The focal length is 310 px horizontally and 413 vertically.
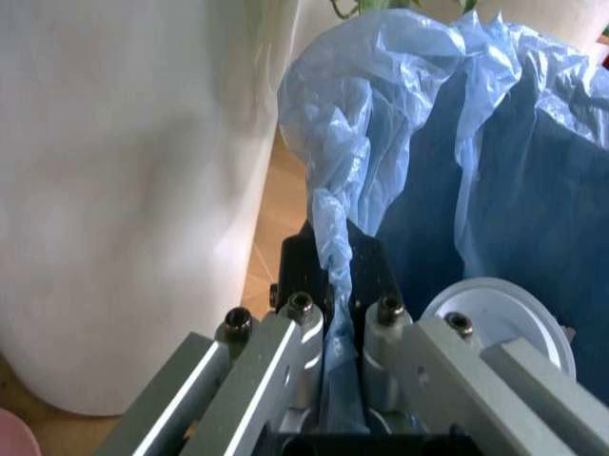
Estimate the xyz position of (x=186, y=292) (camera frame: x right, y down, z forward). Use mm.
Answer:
(-127, 52, 335)

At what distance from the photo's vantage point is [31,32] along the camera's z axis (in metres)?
0.167

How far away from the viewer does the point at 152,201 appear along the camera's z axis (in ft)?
0.839

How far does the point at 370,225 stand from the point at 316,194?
4.7 centimetres

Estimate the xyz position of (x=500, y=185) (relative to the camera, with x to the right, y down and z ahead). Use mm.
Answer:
(126, -21, 195)

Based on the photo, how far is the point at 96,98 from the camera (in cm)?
19.9

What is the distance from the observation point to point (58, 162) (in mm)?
214

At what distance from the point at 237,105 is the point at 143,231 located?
11.5 cm

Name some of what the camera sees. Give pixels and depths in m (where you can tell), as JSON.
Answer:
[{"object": "white lid", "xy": [500, 323]}, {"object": "blue bag", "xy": [332, 256], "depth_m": 0.108}]

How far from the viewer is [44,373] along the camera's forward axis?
0.346m

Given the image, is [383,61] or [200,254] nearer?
[383,61]

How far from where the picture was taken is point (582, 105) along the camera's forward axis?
0.163 meters

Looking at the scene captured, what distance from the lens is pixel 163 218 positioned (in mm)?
269

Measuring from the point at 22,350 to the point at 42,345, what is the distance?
32 millimetres

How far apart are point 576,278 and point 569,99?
87 mm

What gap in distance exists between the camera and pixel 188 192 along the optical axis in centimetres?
27.0

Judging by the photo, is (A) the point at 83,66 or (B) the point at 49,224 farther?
(B) the point at 49,224

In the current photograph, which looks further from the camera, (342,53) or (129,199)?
(129,199)
